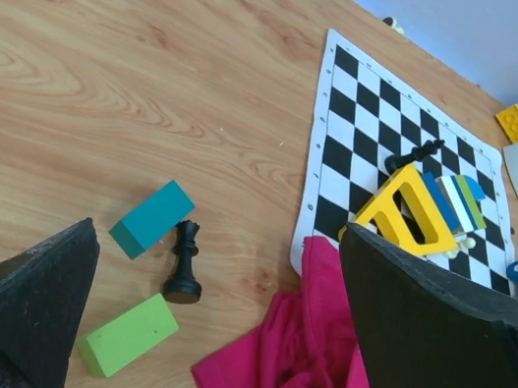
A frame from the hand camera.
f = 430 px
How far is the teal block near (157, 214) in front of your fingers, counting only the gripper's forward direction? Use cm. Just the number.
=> 7.5
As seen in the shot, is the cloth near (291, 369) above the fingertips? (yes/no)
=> no
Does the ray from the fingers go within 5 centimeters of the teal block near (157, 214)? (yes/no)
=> no
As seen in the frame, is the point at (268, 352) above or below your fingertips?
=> below
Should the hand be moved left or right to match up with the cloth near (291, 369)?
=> right
